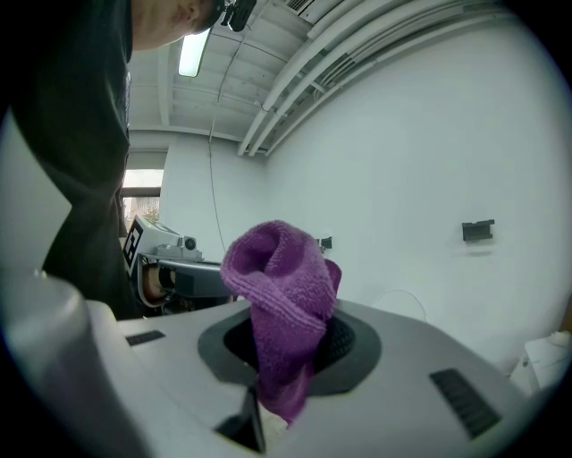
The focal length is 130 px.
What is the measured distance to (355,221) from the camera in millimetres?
977

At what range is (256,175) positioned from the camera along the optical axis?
204.5 cm

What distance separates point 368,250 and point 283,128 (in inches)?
75.39

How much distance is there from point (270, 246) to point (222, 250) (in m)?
1.81

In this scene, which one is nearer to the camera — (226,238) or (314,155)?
(314,155)

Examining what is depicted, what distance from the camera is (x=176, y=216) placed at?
1.39 metres

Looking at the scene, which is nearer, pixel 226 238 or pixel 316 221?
pixel 316 221

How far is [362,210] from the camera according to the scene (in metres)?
0.93

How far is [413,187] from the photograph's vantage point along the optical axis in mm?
639

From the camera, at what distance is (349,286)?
1006mm

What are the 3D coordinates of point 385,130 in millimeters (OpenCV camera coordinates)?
(685, -704, 721)

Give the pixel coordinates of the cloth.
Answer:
(278, 287)

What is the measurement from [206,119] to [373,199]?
7.320 feet

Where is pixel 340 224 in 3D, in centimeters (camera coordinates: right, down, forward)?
(41.8, -3.1, 108.7)

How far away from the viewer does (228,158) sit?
6.019 feet

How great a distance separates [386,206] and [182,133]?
2.68 metres

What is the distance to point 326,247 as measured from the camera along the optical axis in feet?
3.75
